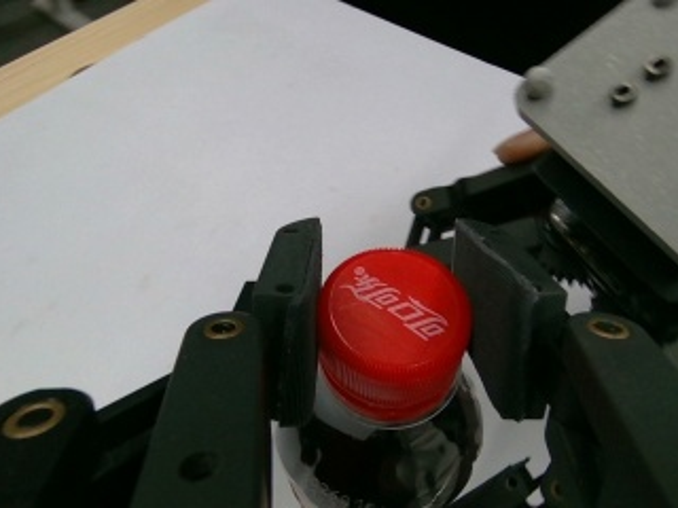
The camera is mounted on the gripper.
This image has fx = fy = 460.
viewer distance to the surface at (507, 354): 3.2 inches
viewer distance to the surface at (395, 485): 3.9 inches
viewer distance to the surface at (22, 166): 14.1 inches
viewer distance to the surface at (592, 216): 4.8 inches
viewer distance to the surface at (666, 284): 4.4 inches
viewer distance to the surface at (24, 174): 13.9 inches
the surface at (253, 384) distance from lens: 2.4 inches
